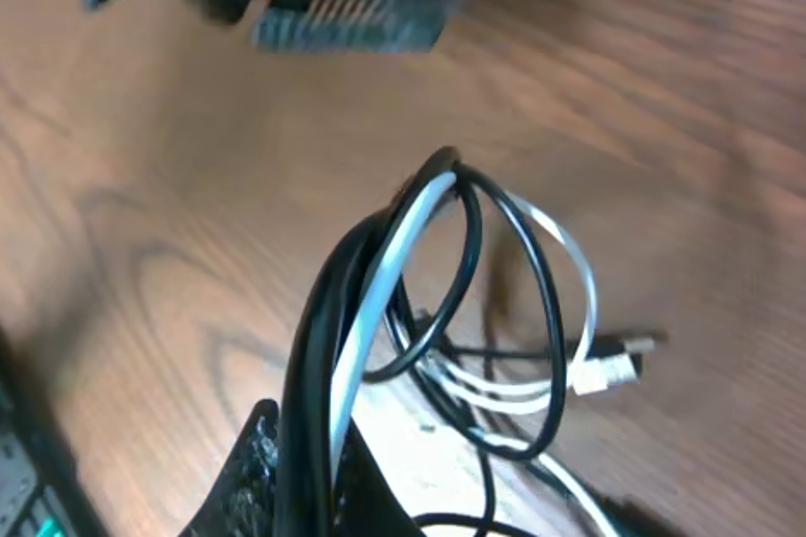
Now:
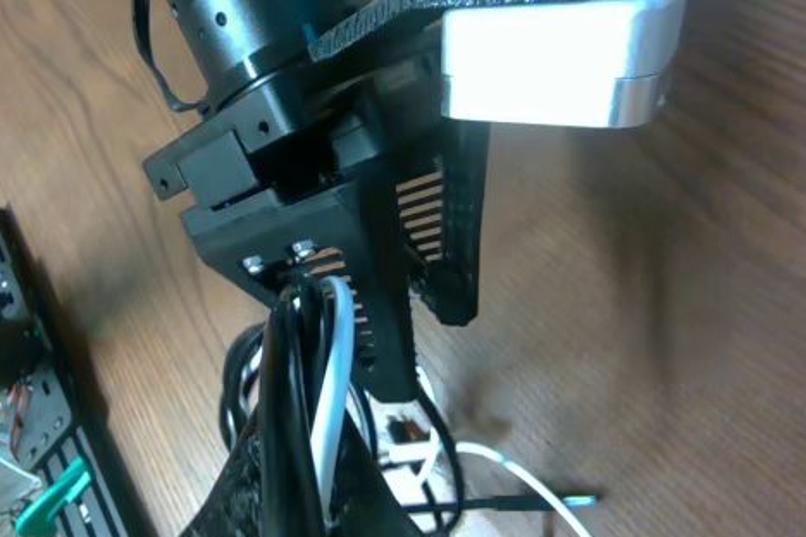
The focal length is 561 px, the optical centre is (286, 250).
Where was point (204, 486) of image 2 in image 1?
[179, 528]
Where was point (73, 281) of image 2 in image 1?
[26, 331]
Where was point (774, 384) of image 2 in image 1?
[737, 325]
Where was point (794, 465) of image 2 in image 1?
[771, 408]
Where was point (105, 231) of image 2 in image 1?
[52, 277]
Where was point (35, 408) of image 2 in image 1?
out of view
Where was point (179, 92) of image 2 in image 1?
[106, 122]
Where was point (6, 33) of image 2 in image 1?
out of view
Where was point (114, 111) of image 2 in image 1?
[46, 152]
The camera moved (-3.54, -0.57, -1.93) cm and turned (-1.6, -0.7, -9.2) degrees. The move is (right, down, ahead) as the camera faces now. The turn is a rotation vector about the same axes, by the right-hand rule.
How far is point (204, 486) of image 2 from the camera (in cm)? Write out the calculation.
In image 1: (179, 528)
Lens distortion: small
Without the rotation = (179, 528) rotated by (1.6, 0.7, 9.2) degrees = (146, 488)
Shift in x = 146 - 204 = -58 px
Pixels from centre = 146 - 286 = -140 px
Depth = (focal length * move right - pixels from centre * move ahead) / shift = (561 * (-3.54) - (-140) * (-1.93)) / (-58) = (-1985.94 - 270.2) / (-58) = -2256.14 / (-58) = 38.9 cm
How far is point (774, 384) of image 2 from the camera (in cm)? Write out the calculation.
In image 1: (737, 325)
Lens distortion: small
Without the rotation = (737, 325) rotated by (1.6, 0.7, 9.2) degrees = (729, 382)
Shift in x = 729 - 774 = -45 px
Pixels from centre = 729 - 286 = 443 px
Depth = (focal length * move right - pixels from centre * move ahead) / shift = (561 * (-3.54) - 443 * (-1.93)) / (-45) = (-1985.94 - (-854.99)) / (-45) = -1130.95 / (-45) = 25.1 cm
